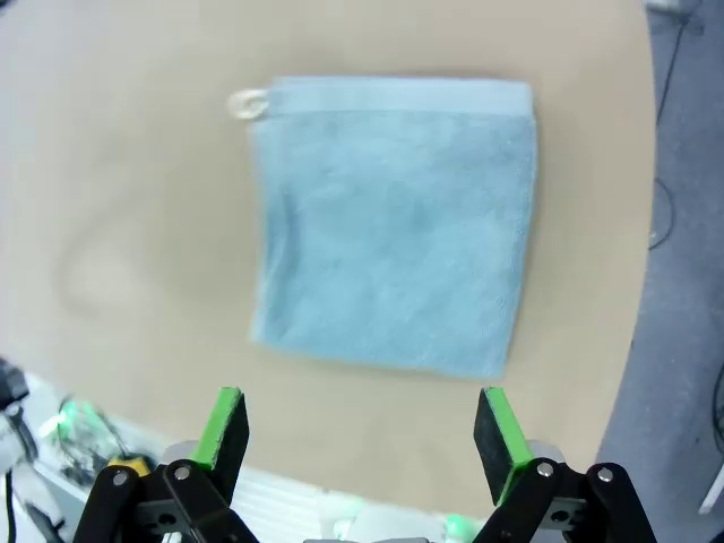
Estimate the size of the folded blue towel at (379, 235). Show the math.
Physical size ≈ 18.1 cm
Edges: (375, 365), (384, 77)
Size in pixels = √((384 - 375)² + (365 - 77)²) = 288 px
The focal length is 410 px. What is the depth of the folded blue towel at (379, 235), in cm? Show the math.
Depth = focal length · physical size / size in pixels = 410 · 18.1 / 288 = 25.8 cm
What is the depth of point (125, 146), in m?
0.317
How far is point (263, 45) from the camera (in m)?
0.257
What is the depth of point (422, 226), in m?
0.240
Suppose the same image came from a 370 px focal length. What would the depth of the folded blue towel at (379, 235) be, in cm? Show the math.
Depth = focal length · physical size / size in pixels = 370 · 18.1 / 288 = 23.3 cm
